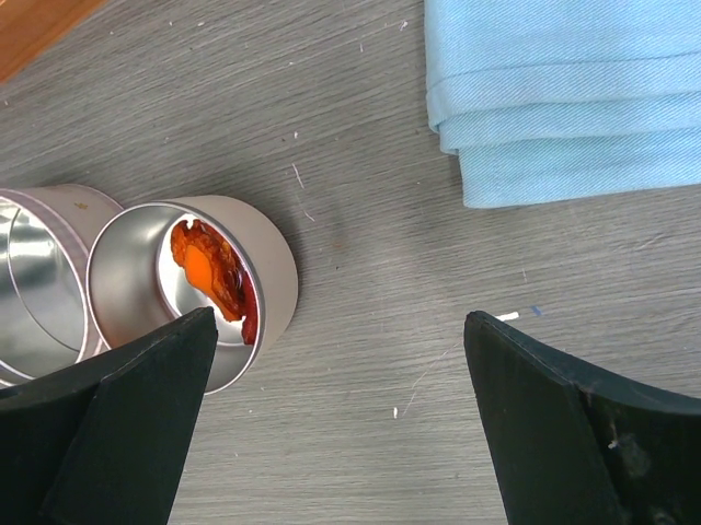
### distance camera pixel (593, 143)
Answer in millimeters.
It's about 200 millimeters away.

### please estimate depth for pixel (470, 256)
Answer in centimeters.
That's 25.4 centimeters.

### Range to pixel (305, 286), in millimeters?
It's 287 millimeters away.

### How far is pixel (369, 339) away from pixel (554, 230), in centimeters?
About 13.0 centimeters, straight-line.

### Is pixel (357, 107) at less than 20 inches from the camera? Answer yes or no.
Yes.

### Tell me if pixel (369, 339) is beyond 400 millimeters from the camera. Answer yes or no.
No.

